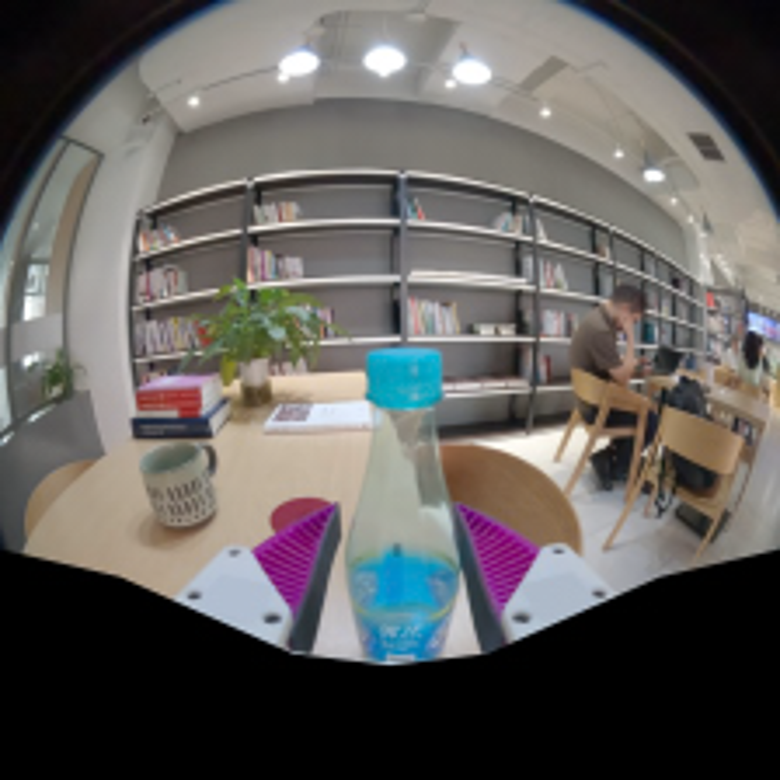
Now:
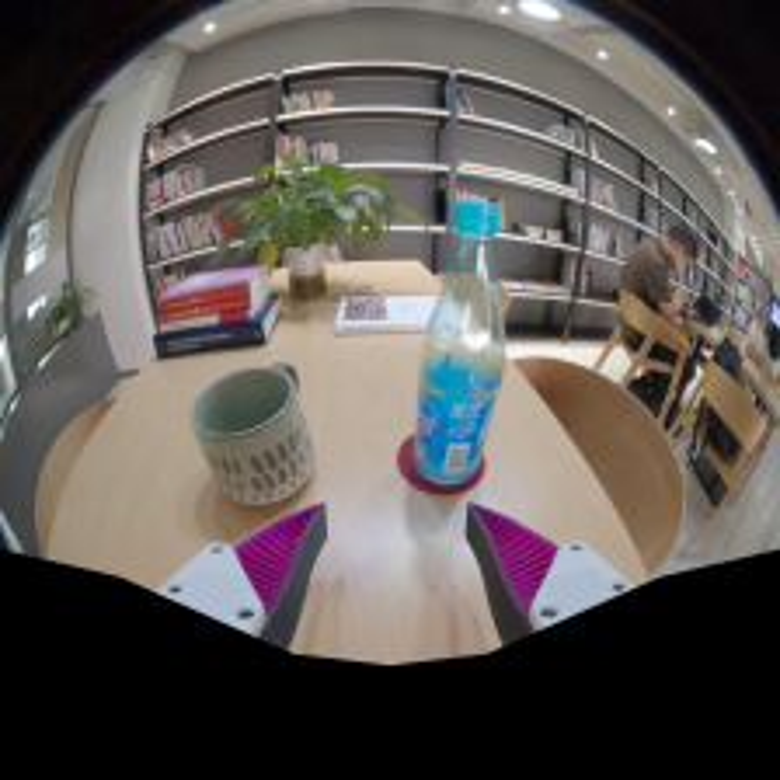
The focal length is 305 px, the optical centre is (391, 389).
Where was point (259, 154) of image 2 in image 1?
[234, 264]
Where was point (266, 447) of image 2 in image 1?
[176, 483]
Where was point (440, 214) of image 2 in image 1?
[396, 324]
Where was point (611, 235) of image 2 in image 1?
[566, 316]
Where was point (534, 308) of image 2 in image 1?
[496, 405]
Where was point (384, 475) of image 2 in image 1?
[260, 522]
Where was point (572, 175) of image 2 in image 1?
[523, 264]
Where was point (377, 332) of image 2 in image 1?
[296, 432]
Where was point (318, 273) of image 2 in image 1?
[264, 384]
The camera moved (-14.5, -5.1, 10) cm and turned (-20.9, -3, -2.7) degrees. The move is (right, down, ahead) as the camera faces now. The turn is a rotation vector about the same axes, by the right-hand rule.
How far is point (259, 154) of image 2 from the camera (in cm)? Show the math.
Same point in image 1: (234, 264)
Lens distortion: too large to triangulate
Estimated depth ≈ 145.9 cm
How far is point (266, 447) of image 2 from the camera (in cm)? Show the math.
Same point in image 1: (176, 483)
Lens distortion: too large to triangulate
Estimated depth ≈ 20.7 cm
